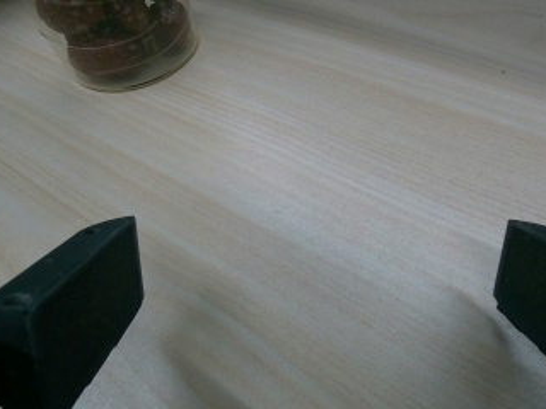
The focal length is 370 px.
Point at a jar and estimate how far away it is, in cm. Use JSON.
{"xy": [123, 40], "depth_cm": 14.9}
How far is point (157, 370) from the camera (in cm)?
9.9
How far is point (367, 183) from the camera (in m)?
0.128
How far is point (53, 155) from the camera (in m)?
0.148
